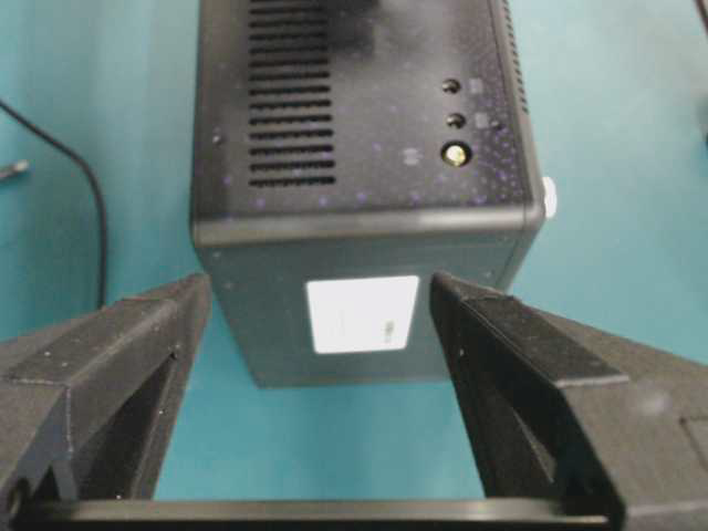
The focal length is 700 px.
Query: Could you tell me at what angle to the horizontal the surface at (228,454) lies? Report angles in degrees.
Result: 0°
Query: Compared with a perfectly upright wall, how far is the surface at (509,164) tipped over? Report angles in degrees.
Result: 85°
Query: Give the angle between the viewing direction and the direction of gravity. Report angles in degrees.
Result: 27°
